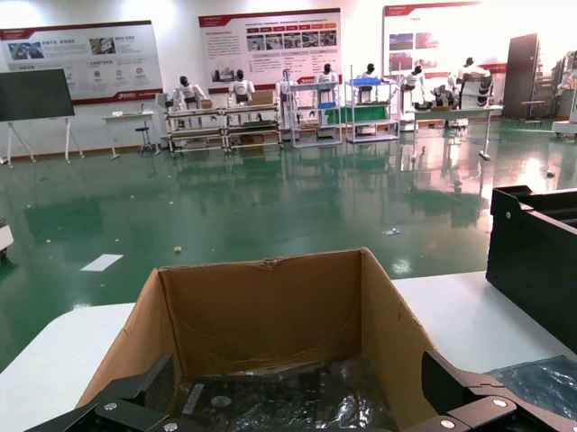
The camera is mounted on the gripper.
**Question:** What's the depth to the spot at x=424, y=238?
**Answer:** 9.2 ft

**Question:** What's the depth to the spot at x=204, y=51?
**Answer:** 22.4 ft

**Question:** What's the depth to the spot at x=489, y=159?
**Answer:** 15.3 ft

